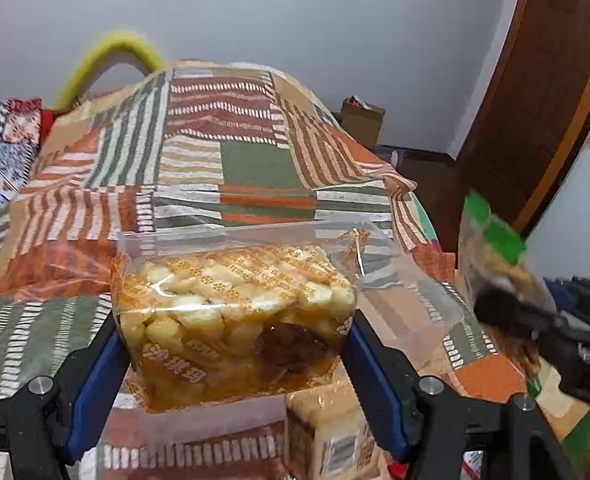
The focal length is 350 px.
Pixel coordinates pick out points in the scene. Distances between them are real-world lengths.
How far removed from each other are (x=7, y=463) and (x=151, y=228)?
10.70 inches

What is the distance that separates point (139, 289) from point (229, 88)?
0.561 m

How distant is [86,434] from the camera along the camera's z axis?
6.0 cm

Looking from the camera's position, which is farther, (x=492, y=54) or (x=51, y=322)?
(x=492, y=54)

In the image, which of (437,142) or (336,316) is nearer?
(336,316)

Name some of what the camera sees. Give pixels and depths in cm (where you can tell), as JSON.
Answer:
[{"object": "quilt", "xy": [237, 154], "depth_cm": 48.7}, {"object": "clear bin", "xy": [424, 290]}, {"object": "puff bag", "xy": [234, 313], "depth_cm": 9.3}]

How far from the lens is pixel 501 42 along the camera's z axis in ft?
5.574

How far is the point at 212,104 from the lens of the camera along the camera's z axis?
0.535 metres

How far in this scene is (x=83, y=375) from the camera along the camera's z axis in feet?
0.232

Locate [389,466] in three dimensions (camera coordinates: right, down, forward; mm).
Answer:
(81, 174, 225)

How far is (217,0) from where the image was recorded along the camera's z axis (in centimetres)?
116.1

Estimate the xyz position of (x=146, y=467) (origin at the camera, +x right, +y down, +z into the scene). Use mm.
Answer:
(-92, 156, 182)

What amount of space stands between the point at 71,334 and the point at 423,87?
2121mm

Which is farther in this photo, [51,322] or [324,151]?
[324,151]

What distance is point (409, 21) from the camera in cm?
151.1

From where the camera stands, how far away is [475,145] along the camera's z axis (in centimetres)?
208.8

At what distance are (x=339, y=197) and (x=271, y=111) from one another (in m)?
0.232

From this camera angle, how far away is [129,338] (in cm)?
8.5
